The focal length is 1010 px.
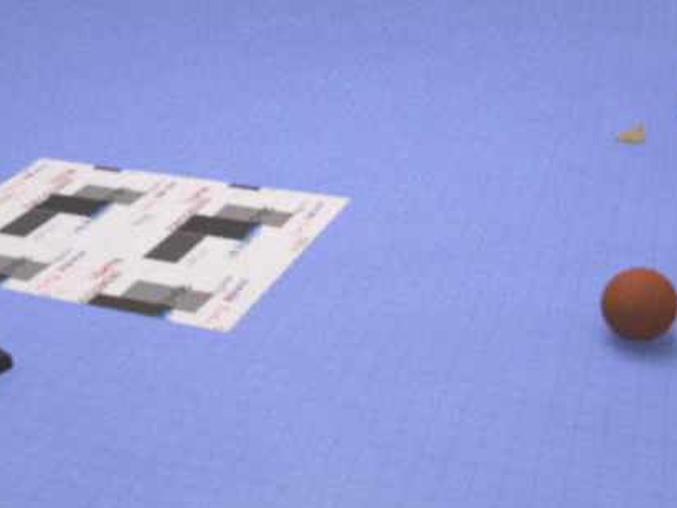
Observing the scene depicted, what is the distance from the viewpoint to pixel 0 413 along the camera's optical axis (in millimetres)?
547

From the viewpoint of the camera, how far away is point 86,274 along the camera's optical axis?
0.691 meters

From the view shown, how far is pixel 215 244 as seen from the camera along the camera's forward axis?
0.726 meters

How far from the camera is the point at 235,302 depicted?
65.0 centimetres

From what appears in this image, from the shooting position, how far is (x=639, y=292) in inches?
22.56

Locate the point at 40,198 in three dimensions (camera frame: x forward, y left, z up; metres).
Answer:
(0.812, 0.244, 0.045)

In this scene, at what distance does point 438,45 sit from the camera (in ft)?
3.820

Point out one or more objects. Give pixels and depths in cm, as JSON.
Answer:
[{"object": "ball", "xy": [639, 304], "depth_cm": 57.2}]

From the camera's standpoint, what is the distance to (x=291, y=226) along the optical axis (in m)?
0.749

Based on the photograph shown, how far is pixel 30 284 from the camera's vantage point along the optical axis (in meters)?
0.681
